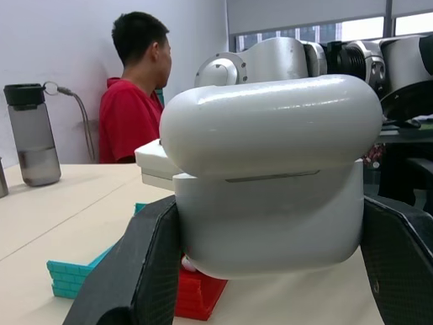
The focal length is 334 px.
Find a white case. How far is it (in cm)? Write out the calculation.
Location: (267, 171)
Edge pixels: (266, 81), (284, 272)
Apparent size = sqrt((284 - 266)**2 + (272 - 81)**2) = 192 px
Physical size ~ 4.9 cm
Distance from the camera = focal length * physical size / apparent size = 334 * 4.9 / 192 = 8.5 cm
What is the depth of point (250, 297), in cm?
28.1
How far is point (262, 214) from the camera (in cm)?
8.7
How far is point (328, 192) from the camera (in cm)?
8.6
